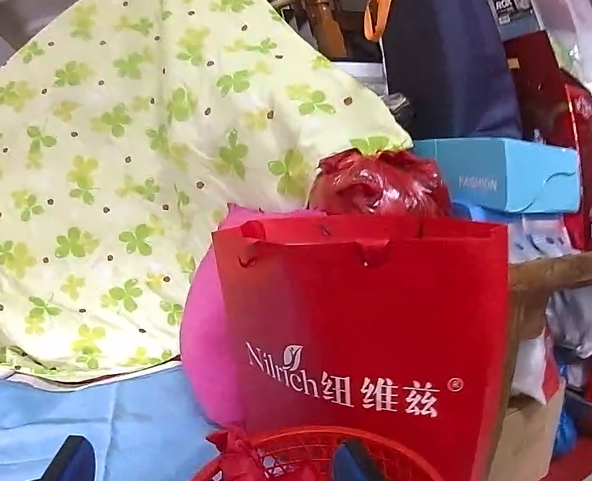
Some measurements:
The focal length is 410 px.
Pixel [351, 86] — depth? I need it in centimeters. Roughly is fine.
80 cm

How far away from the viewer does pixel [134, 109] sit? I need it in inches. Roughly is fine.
44 in

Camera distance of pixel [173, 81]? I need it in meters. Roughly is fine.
0.98 m

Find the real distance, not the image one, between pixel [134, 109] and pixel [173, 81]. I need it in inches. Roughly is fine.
9 in

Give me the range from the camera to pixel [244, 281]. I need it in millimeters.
459 mm

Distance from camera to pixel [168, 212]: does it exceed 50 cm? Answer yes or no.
yes

